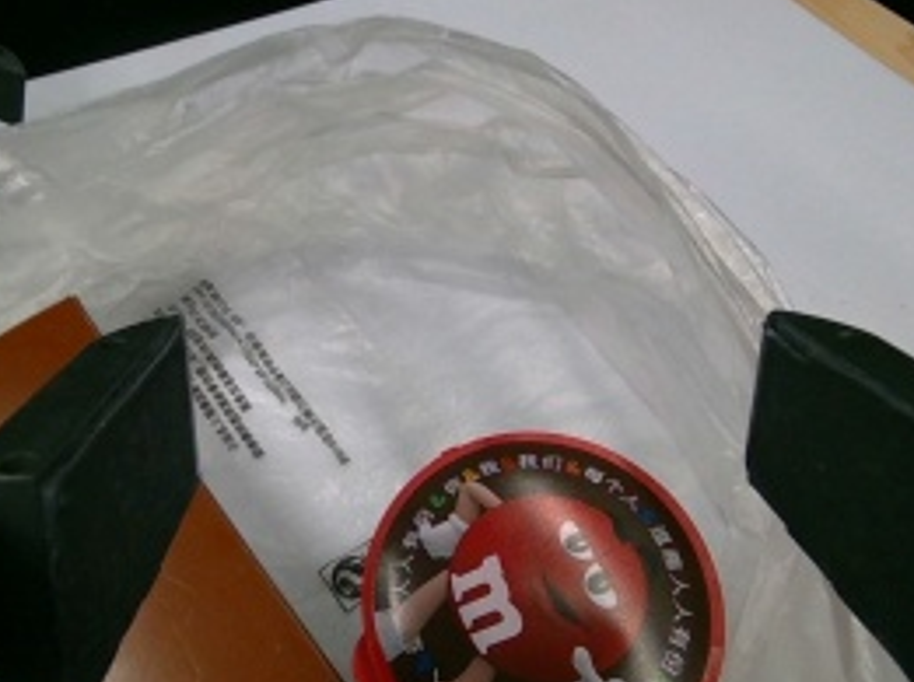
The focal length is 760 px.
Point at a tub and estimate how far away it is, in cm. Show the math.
Location: (534, 596)
Edges: (365, 577), (716, 577)
Span in the image = 716 - 365 = 351 px
True span: about 6.2 cm
Distance = focal length * true span / span in the image = 760 * 6.2 / 351 = 13.4 cm
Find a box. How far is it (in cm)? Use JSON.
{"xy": [194, 582], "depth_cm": 15.7}
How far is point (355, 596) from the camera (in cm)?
20.6
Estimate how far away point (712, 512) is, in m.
0.21
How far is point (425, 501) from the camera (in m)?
0.14
